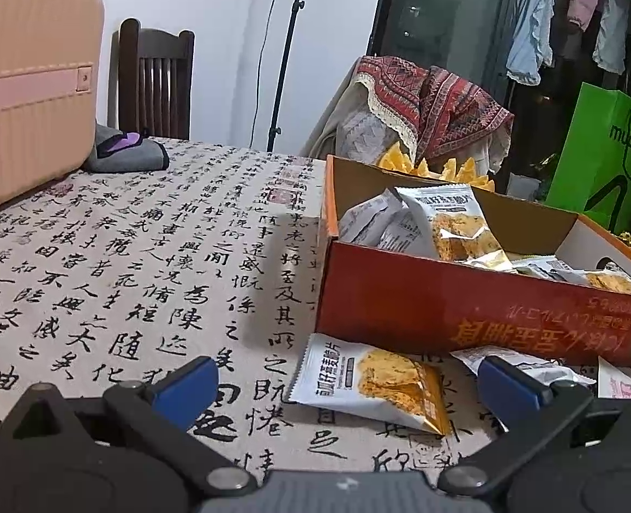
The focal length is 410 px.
Pixel column 558, row 47 is at a depth of 2.31 meters.
The picture puts pixel column 308, row 334 at a depth of 0.26 meters.
The distance from the camera to pixel column 347, row 231 is 0.31 meters.
Pixel column 277, row 83 and pixel column 49, row 389 differ in depth, and the closer of them is pixel column 49, row 389.
